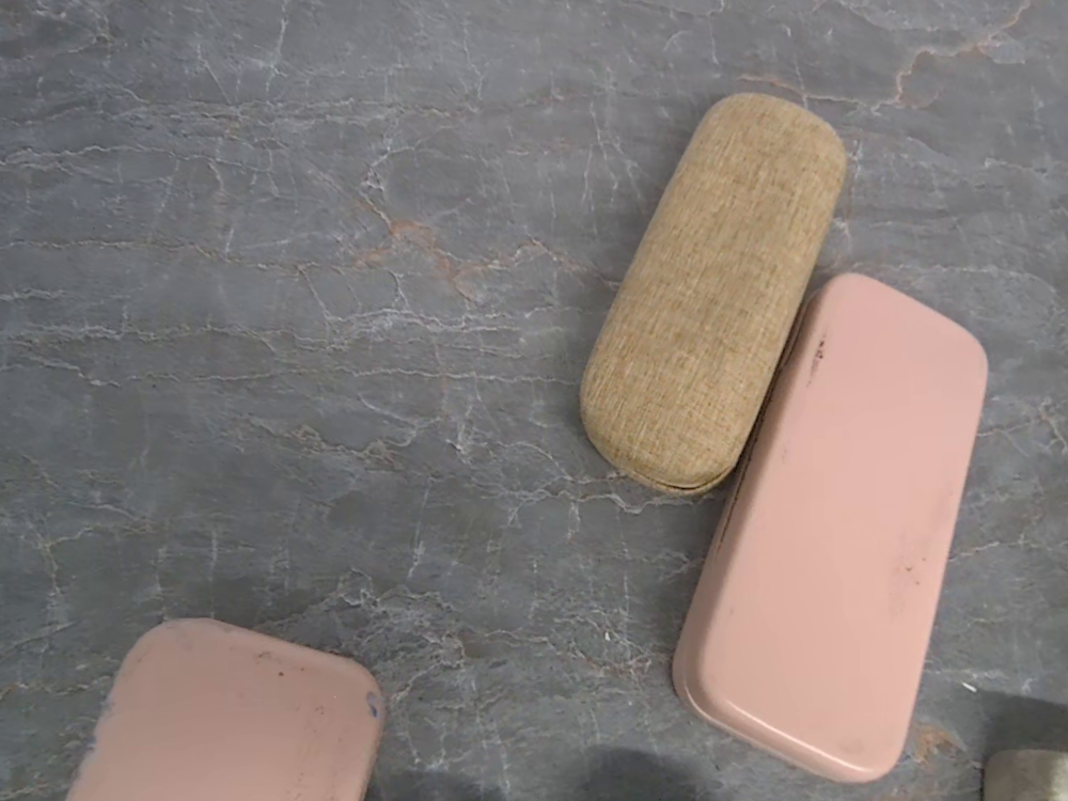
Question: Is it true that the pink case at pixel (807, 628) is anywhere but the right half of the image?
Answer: no

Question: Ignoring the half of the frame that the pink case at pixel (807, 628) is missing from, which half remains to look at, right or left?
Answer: right

